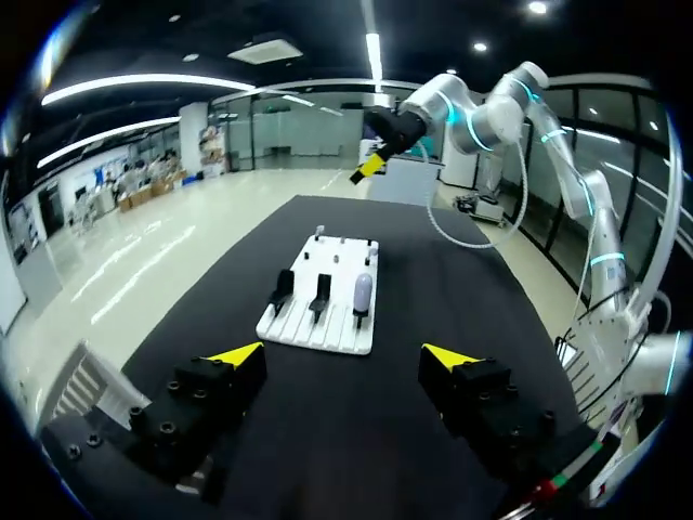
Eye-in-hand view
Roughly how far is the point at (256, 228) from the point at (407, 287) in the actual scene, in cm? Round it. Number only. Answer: 43
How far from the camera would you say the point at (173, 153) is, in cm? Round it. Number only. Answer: 430
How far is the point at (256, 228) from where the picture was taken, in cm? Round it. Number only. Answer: 59
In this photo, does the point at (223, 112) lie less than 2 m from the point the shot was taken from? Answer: no
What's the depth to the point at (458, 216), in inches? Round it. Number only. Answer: 29
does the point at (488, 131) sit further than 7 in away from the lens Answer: yes
